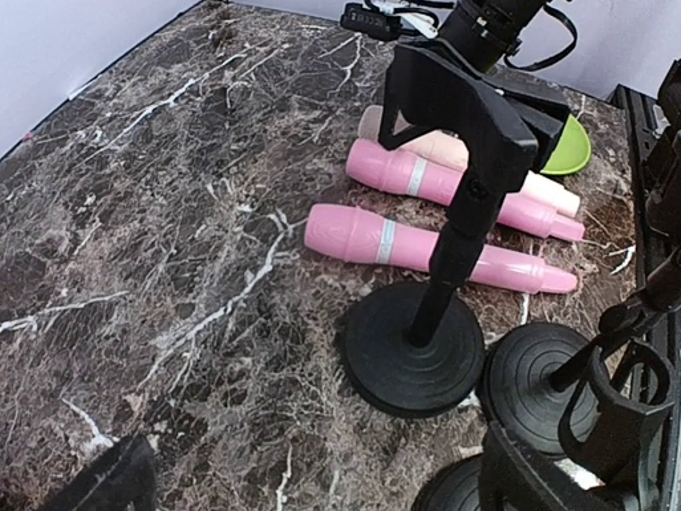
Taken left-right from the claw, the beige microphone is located 0.121 m to the right.
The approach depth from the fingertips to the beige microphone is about 0.351 m.
